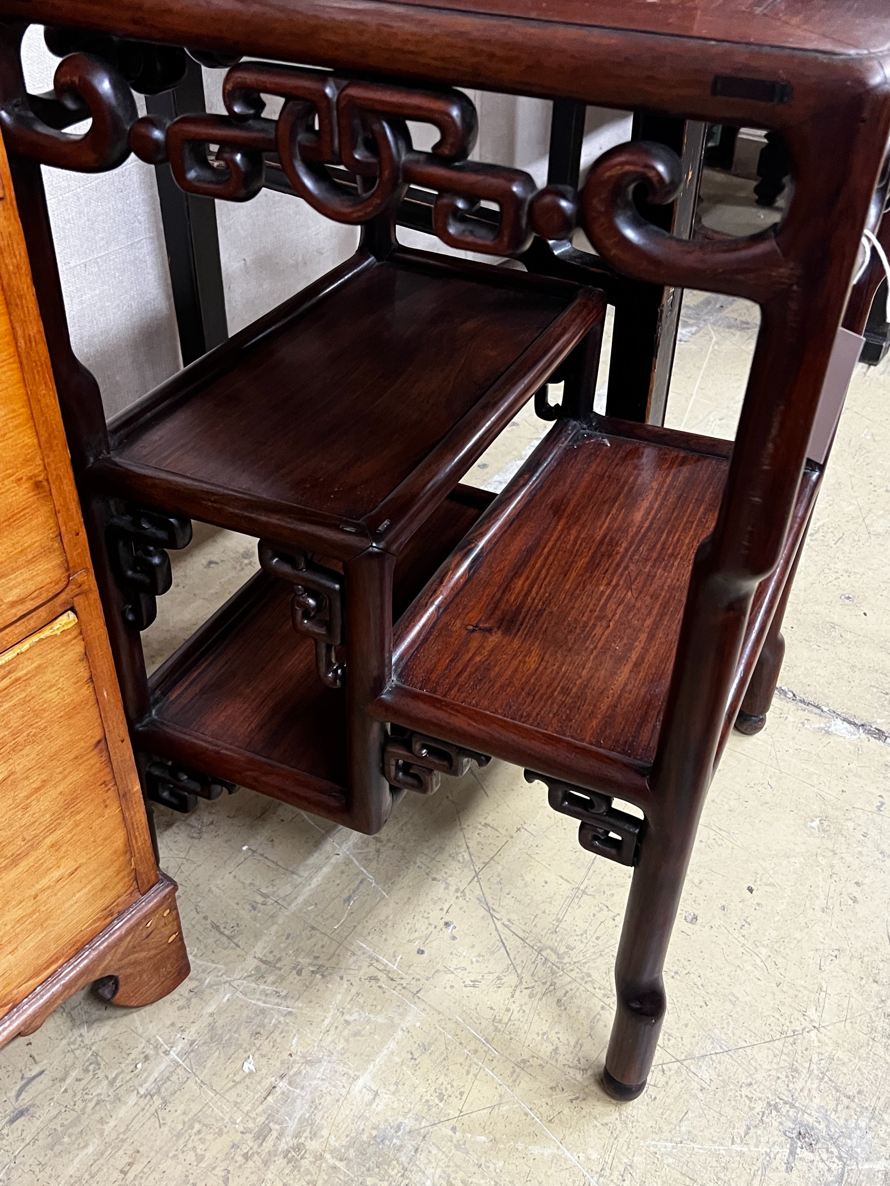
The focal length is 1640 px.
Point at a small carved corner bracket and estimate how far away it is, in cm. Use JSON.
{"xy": [661, 247], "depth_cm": 86.7}
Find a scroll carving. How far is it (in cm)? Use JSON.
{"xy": [362, 151], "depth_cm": 91.7}
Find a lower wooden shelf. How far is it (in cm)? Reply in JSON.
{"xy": [570, 606], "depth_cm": 120.3}
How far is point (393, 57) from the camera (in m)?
0.882
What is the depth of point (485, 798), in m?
1.449
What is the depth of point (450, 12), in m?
0.867
